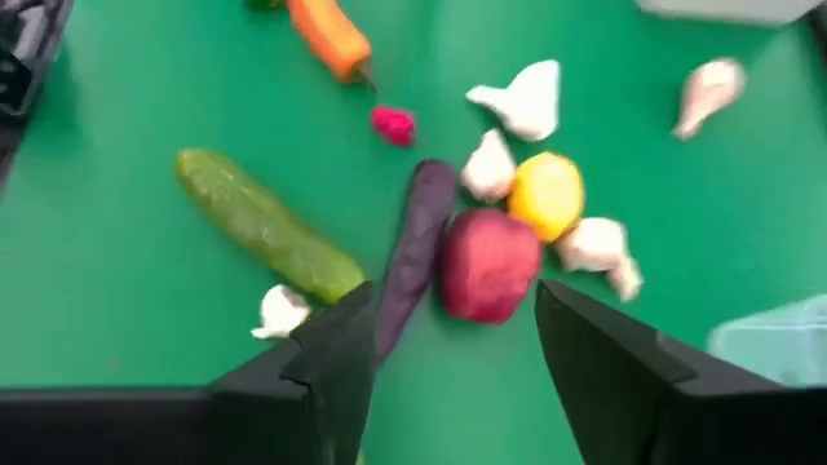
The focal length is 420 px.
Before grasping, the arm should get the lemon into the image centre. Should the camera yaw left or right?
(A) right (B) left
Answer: (A) right
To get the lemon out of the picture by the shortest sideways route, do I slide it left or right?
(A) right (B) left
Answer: (A) right
